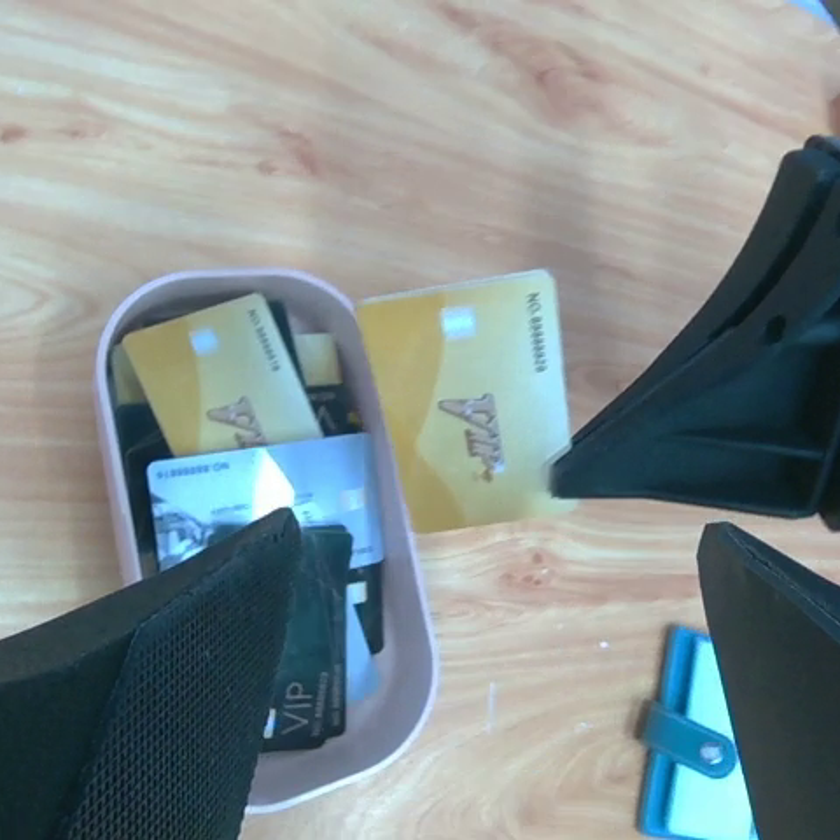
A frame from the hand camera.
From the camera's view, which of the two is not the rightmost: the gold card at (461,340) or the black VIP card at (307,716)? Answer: The black VIP card.
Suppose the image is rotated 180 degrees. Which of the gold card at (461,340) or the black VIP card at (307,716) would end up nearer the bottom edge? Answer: The gold card.
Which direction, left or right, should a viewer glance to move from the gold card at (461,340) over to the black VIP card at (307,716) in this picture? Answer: Left.
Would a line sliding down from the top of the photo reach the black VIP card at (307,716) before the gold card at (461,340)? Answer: No.
